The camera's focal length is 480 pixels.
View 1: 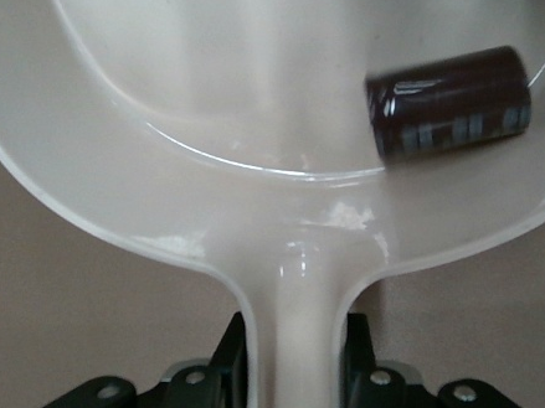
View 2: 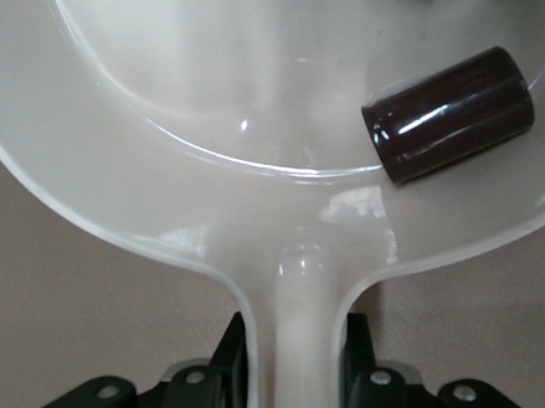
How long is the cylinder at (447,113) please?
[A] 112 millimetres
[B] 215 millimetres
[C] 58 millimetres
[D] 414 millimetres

C

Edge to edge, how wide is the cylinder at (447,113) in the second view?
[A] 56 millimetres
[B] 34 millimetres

B

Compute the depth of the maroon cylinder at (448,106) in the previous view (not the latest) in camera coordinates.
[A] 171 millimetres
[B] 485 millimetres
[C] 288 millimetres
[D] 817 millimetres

A

